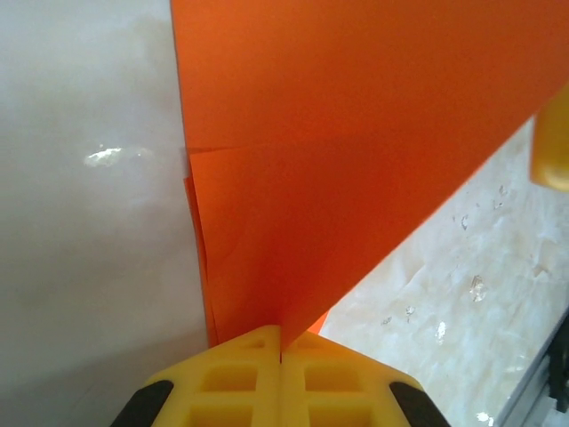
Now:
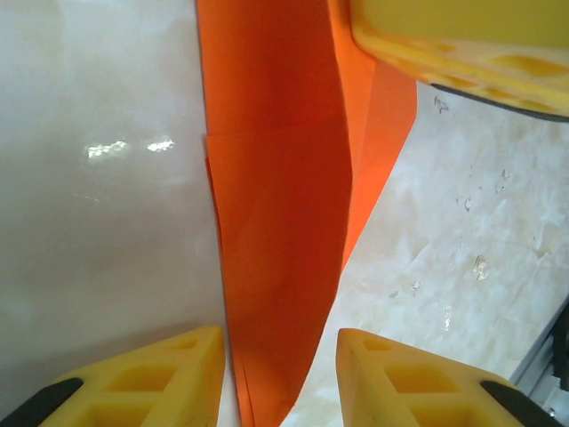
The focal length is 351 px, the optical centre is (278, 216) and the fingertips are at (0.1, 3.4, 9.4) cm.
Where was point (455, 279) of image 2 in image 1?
[451, 302]
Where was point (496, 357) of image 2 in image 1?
[493, 381]
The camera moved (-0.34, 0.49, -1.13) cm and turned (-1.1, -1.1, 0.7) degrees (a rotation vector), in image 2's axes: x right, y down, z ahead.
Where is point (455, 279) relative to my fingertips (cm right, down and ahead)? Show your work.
In image 1: (451, 302)
Lens distortion: small
With the camera's turn undone = (451, 302) rotated by (1.1, 1.1, -0.7) degrees = (460, 294)
Parallax in y = 294 - 279 = 15 px
Pixels from centre = 294 - 216 = 78 px
Depth = (focal length * move down - pixels from centre * move ahead) / parallax = (351 * 0.49 - 78 * (-1.13)) / 15 = (171.99 - (-88.14)) / 15 = 260.13 / 15 = 17.3 cm
Right of the camera = (x - centre x) * depth / focal length = (455 - 278) * 17.3 / 351 = 8.7 cm
Down from the camera = (y - centre y) * depth / focal length = (279 - 216) * 17.3 / 351 = 3.1 cm
From the fingertips = (right, down, depth) - fingertips = (8.7, 3.1, 17.3) - (0.1, 3.4, 9.4) = (8.6, -0.3, 7.9) cm
Between the fingers? no
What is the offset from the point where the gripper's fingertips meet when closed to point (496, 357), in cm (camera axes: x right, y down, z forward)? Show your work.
In image 1: (493, 381)
Lens distortion: small
With the camera's turn undone = (493, 381) rotated by (1.1, 1.1, -0.7) degrees = (502, 372)
Parallax in y = 372 - 357 = 15 px
Pixels from centre = 372 - 216 = 156 px
Depth = (focal length * move down - pixels from centre * move ahead) / parallax = (351 * 0.49 - 156 * (-1.13)) / 15 = (171.99 - (-176.28)) / 15 = 348.27 / 15 = 23.2 cm
Right of the camera: about 14.6 cm
Down from the camera: about 9.4 cm
From the fingertips = (right, down, depth) - fingertips = (14.6, 9.4, 23.2) - (0.1, 3.4, 9.4) = (14.5, 6.0, 13.8) cm
Between the fingers? no
